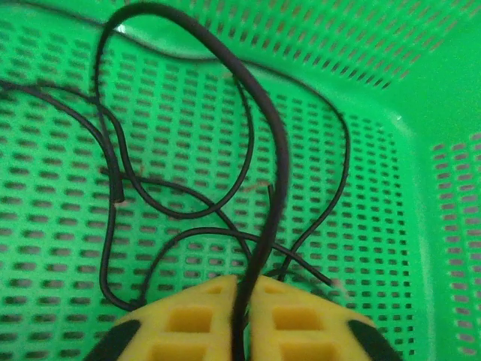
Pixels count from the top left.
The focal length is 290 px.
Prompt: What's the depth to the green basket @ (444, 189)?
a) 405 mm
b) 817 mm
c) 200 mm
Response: c

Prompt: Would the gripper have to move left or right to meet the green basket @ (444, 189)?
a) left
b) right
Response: b

